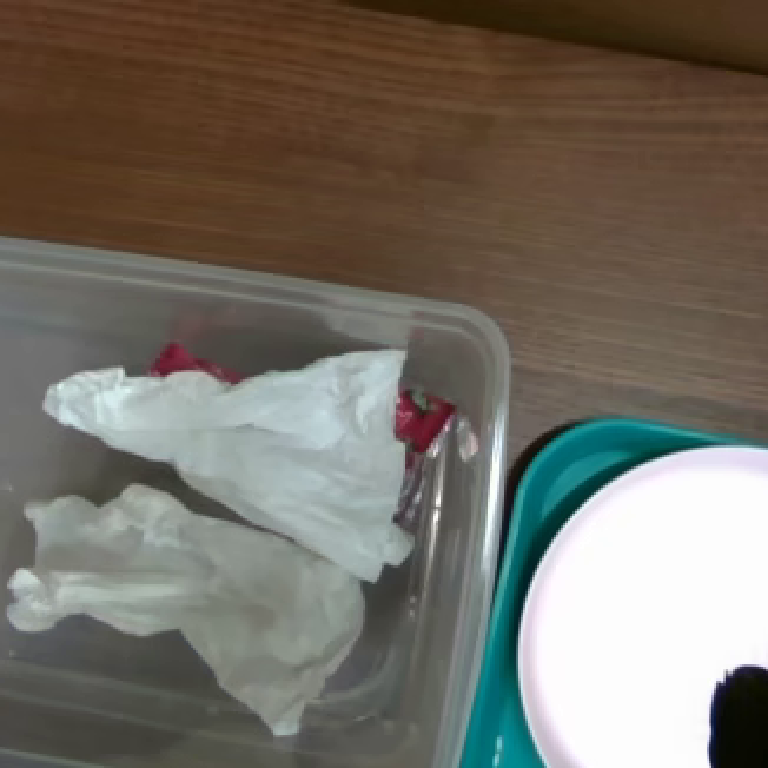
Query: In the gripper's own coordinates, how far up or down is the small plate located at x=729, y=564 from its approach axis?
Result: You'd move 13.5 centimetres down.
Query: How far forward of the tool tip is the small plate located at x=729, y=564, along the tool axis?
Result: Roughly 21.2 centimetres.
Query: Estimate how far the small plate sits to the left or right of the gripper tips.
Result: Estimate: 17.1 centimetres to the right.
